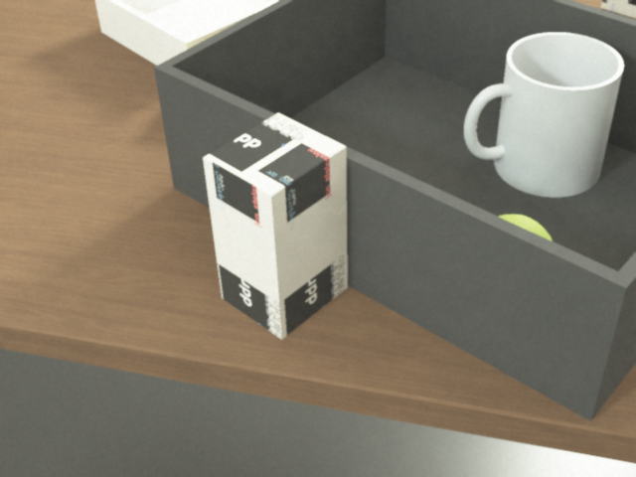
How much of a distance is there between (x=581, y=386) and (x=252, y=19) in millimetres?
407

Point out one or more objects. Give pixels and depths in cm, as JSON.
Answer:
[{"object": "mug", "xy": [550, 118], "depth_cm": 71.8}]

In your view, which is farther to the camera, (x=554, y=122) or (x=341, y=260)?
(x=554, y=122)

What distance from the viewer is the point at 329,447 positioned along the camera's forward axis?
1.359 metres

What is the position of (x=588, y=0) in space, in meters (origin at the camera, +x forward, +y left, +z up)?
(1.043, -0.310, 0.273)

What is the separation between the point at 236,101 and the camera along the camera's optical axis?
67.5cm

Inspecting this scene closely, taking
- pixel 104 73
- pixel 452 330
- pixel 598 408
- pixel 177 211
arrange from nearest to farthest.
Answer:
pixel 598 408 < pixel 452 330 < pixel 177 211 < pixel 104 73

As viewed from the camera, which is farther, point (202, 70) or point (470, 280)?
point (202, 70)

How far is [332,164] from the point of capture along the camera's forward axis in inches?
23.80

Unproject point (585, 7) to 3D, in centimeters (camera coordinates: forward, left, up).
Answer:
(77.3, -22.8, 19.6)

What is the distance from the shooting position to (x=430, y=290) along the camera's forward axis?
632 millimetres

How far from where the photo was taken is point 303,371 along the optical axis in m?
0.632

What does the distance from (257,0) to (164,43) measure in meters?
0.178

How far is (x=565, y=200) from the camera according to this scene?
2.501ft

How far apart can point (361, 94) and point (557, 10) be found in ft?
0.676

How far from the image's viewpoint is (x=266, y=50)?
79.9cm

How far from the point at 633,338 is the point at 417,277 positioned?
14.7cm

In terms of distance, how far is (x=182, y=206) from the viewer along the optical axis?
0.775 metres
